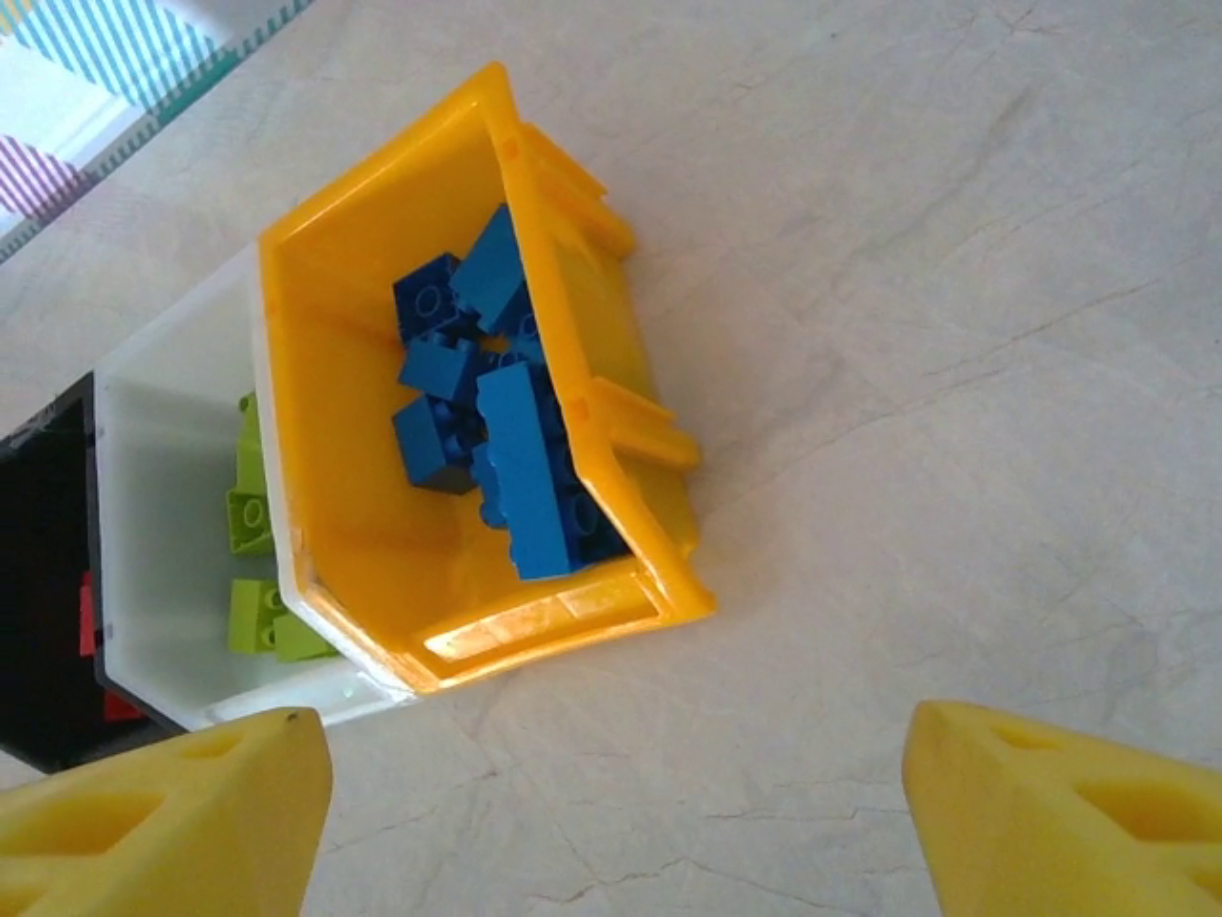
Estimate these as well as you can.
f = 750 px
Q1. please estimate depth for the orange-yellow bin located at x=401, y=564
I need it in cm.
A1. 28.1

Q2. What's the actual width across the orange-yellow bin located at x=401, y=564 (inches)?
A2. 5.2

